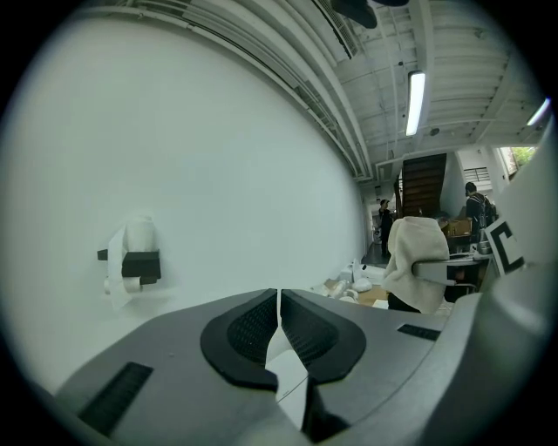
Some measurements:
Question: What depth does the camera see the spot at (207,170) at?
Answer: 0.51 m.

Question: What depth does the camera see the spot at (257,226) at?
Answer: 0.70 m.

Question: What depth does the camera see the spot at (369,226) at?
Answer: 3.95 m.

